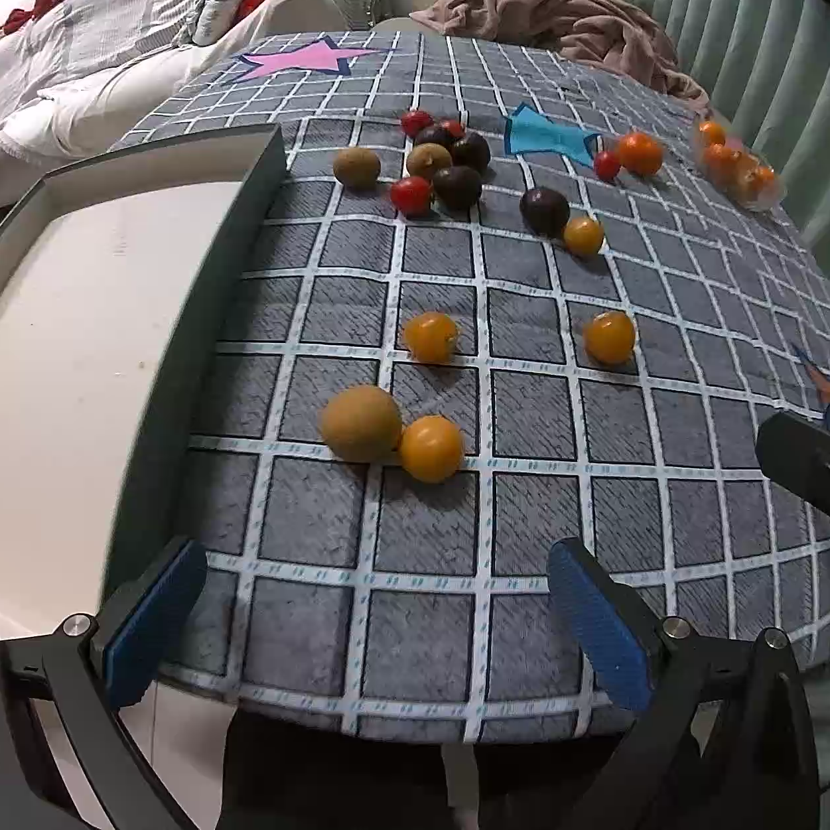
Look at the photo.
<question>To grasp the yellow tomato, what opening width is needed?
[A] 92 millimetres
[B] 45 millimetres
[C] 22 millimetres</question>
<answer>[C] 22 millimetres</answer>
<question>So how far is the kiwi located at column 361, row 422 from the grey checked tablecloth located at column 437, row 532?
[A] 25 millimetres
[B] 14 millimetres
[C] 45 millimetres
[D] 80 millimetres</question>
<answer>[C] 45 millimetres</answer>
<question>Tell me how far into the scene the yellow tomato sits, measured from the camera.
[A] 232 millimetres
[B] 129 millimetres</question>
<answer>[B] 129 millimetres</answer>
